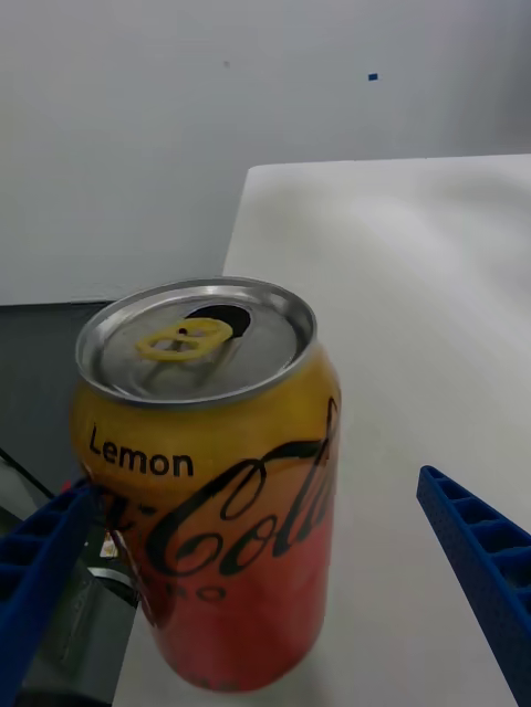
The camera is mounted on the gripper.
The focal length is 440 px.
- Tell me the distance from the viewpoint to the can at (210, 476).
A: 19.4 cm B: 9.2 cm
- B
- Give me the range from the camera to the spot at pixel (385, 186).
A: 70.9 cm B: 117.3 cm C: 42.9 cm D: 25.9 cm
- A
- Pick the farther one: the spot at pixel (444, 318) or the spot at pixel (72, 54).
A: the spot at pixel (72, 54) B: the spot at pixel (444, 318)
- A
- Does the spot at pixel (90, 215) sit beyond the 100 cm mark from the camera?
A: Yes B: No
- A
